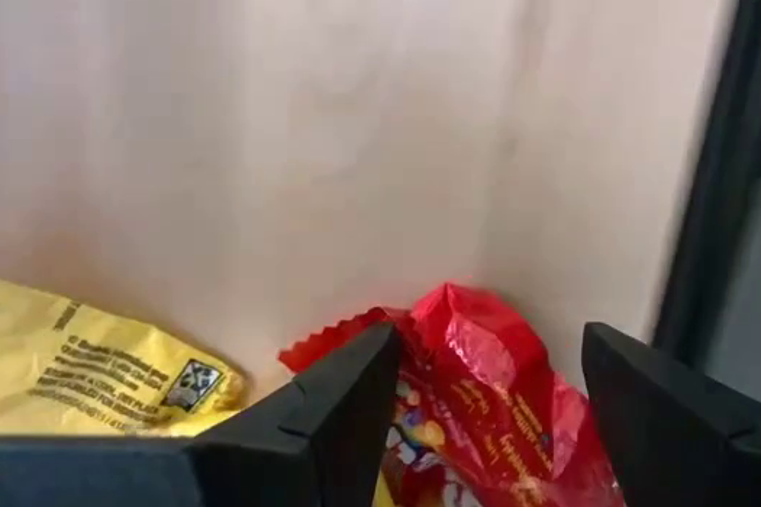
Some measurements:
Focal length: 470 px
Would a robot be mistaken if it reported that the yellow packet seen at [86, 378] appears left of the red packet seen at [484, 391] in the camera image?
Answer:
no
Horizontally in the camera view, the space between the red packet seen at [484, 391] and the yellow packet seen at [86, 378] lies on which side of the red packet seen at [484, 391], right or left?
Answer:
left
